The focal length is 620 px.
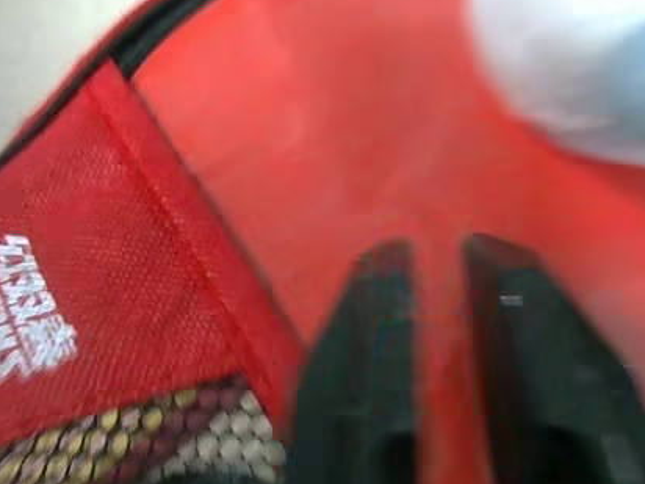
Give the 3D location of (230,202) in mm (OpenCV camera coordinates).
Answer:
(-19, -8, 132)

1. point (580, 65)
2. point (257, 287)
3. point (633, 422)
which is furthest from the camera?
point (257, 287)

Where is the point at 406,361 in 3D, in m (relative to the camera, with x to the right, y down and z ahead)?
(0.010, 0.013, 0.070)

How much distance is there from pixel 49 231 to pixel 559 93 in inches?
4.03

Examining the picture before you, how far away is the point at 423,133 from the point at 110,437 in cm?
8.5

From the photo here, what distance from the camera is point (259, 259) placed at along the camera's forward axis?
12.6cm

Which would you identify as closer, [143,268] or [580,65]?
[580,65]

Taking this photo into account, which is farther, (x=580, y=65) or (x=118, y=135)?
(x=118, y=135)

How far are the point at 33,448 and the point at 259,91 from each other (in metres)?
0.084

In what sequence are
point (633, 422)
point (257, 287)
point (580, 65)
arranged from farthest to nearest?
1. point (257, 287)
2. point (580, 65)
3. point (633, 422)

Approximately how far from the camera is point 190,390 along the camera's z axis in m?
0.120

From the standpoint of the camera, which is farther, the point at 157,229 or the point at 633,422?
the point at 157,229

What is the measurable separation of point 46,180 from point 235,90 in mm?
45

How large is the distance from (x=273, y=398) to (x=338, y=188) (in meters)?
0.043

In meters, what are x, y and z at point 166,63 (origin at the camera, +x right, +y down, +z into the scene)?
(-0.037, -0.042, 0.145)

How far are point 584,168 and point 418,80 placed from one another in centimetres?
4.0

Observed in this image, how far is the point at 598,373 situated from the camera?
0.068 metres

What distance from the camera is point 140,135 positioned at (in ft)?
0.448

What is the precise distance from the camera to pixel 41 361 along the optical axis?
127mm

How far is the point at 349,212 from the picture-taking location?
12.4 centimetres

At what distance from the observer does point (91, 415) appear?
12.5cm

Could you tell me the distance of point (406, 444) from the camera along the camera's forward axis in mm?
64

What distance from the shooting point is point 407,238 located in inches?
4.57
